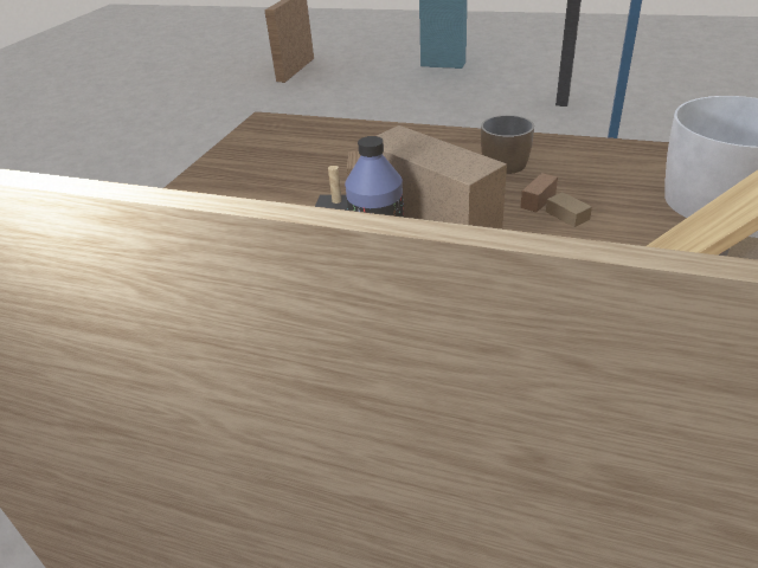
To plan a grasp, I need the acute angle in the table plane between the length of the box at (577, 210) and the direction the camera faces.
31°

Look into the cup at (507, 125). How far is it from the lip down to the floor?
6.3 centimeters

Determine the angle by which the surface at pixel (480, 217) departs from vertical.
0°

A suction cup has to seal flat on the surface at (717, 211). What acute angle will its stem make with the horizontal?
38°

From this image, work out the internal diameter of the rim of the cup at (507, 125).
7.7 centimeters

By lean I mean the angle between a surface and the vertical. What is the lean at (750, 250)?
0°

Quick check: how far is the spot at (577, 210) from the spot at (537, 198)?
6.0 centimeters

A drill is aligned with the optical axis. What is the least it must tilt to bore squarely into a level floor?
53°

